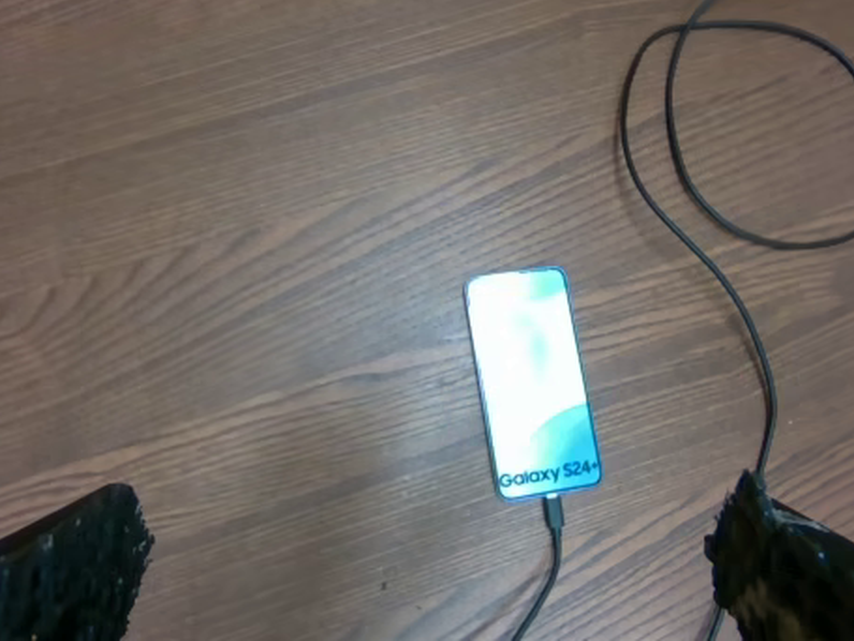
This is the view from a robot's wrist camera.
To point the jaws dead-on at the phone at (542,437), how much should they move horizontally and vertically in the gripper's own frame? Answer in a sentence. The sideways and vertical offset from the gripper's axis to the phone at (542,437) is 70 mm right and 199 mm down.
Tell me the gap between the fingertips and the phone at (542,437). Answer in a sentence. Measured at the fingertips, my distance to the phone at (542,437) is 345 mm.
